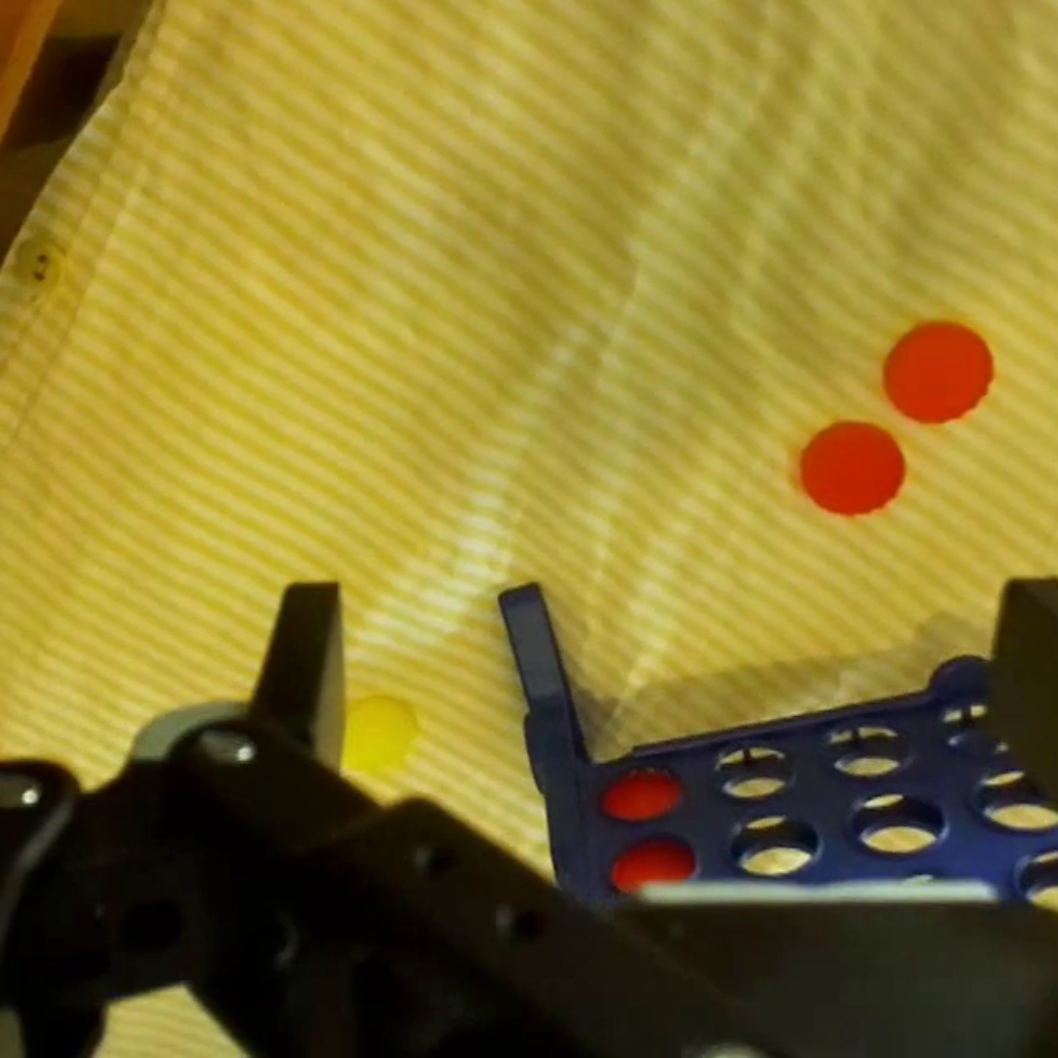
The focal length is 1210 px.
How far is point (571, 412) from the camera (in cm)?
38.4
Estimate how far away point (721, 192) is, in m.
0.35
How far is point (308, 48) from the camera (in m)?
0.35
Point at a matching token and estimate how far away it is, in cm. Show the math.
Position in the image: (939, 372)
Edge pixels: (883, 372), (994, 372)
Apparent span = 994 - 883 = 111 px
Real span: about 3.4 cm
Depth = focal length * real span / apparent span = 1210 * 3.4 / 111 = 37.1 cm
